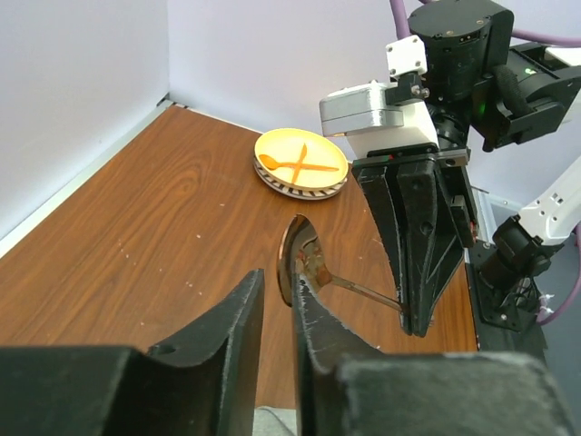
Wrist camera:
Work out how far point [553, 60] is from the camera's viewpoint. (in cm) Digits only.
30.5
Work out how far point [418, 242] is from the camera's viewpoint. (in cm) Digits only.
24.8
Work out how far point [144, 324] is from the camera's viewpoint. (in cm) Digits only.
46.2
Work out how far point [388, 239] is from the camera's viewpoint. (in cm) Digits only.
26.1
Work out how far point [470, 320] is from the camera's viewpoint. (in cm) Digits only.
59.1
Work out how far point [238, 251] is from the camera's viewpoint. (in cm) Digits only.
58.0
